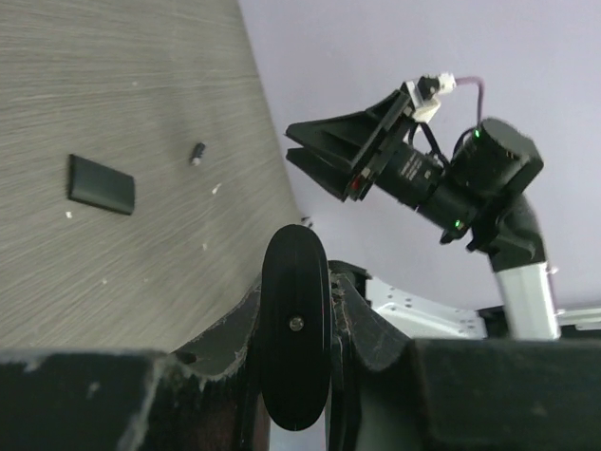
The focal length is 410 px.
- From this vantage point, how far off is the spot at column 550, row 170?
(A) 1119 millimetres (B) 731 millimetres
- (B)
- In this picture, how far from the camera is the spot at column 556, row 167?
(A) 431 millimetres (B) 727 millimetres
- (B)
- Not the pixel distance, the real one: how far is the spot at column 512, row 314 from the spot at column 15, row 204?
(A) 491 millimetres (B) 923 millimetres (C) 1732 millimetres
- (A)
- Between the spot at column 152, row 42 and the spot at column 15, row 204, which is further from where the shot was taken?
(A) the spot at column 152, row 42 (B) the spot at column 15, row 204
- (A)
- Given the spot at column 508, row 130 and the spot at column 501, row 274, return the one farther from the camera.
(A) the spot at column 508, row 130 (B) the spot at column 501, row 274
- (B)
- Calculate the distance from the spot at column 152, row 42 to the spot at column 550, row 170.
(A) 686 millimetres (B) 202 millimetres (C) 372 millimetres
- (A)
